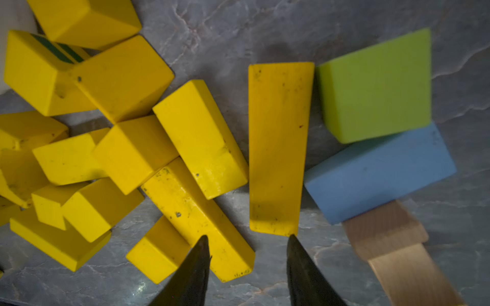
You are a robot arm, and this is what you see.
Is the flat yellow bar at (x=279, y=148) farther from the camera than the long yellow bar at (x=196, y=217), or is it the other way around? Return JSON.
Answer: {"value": "long yellow bar"}
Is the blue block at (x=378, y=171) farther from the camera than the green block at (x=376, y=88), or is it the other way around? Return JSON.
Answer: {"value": "blue block"}
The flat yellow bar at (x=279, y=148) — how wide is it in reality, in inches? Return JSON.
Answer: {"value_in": 1.1}
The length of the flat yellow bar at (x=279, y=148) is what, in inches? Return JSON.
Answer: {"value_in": 3.5}
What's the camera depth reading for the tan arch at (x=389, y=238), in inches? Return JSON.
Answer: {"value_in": 3.0}
